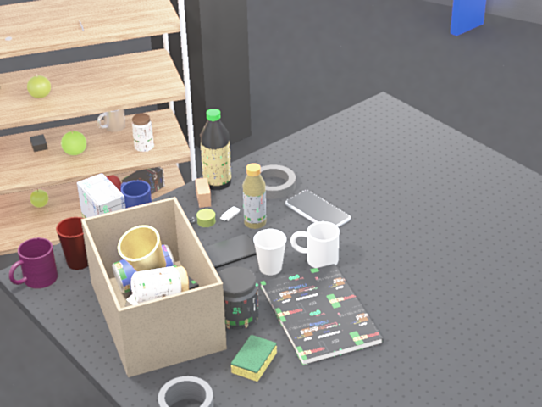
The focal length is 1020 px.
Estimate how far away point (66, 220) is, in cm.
220.0
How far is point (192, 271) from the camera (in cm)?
211.9
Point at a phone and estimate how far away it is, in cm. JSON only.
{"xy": [230, 250], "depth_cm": 224.8}
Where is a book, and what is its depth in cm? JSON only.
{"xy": [320, 314], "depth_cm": 206.6}
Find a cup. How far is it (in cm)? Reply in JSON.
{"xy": [141, 248], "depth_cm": 201.8}
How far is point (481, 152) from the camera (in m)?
2.562
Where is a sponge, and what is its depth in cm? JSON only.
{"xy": [253, 358], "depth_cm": 195.0}
